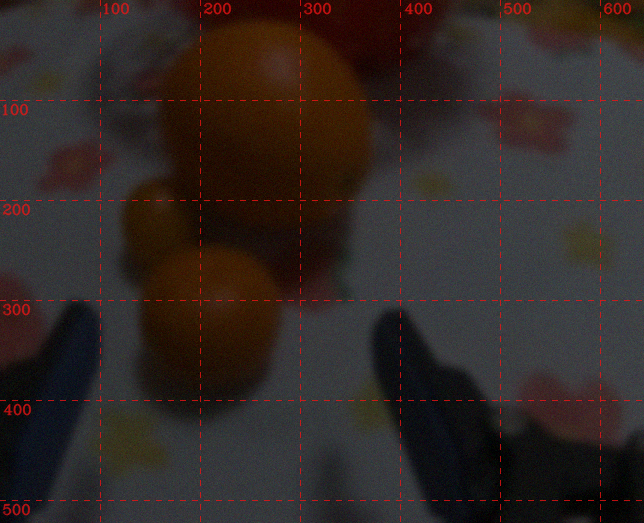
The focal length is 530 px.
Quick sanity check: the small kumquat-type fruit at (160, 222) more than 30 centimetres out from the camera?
no
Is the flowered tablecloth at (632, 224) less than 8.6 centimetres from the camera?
no
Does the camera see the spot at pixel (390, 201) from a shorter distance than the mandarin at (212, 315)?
no
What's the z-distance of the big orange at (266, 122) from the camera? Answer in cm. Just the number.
16.2
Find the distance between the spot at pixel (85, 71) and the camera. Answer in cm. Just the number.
31.1
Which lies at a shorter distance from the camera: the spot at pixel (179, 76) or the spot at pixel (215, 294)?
spot at pixel (215, 294)
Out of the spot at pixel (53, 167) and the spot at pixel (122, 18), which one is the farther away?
spot at pixel (122, 18)
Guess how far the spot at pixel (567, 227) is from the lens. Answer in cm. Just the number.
20.6
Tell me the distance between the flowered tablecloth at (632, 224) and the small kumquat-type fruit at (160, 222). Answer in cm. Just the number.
19.9
